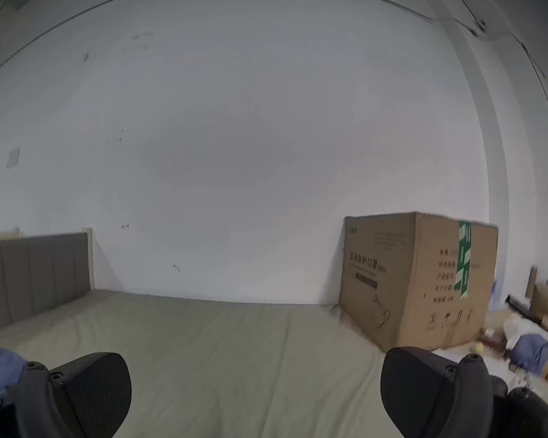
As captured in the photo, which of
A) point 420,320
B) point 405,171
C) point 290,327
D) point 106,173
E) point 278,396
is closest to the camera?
point 278,396

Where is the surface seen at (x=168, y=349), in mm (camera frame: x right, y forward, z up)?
(-330, 576, -408)

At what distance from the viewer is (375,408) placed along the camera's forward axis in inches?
14.72

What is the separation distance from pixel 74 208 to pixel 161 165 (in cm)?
69.8

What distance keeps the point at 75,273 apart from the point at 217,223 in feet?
2.894

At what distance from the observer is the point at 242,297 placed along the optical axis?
1170 mm

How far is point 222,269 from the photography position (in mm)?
1168

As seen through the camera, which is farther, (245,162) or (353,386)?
(245,162)

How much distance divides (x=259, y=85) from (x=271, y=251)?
978 millimetres

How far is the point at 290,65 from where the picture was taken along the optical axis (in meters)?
1.236

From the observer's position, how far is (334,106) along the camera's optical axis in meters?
1.245

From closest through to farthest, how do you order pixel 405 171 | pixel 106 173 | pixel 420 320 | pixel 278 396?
pixel 278 396
pixel 420 320
pixel 106 173
pixel 405 171

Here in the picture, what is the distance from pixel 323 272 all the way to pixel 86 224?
58.67 inches

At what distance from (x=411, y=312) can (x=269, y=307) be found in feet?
2.267

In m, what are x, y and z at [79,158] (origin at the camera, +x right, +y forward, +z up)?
(-1.275, 1.104, 0.454)

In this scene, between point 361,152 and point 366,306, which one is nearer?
point 366,306

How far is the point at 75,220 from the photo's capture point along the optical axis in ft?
3.574

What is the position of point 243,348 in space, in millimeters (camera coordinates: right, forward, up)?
(-96, 659, -428)

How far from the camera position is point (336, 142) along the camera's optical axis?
4.067 ft

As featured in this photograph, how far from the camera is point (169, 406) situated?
0.338m

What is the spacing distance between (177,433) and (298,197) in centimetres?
112.8

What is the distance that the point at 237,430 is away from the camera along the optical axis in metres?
0.306

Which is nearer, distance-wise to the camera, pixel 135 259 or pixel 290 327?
pixel 290 327
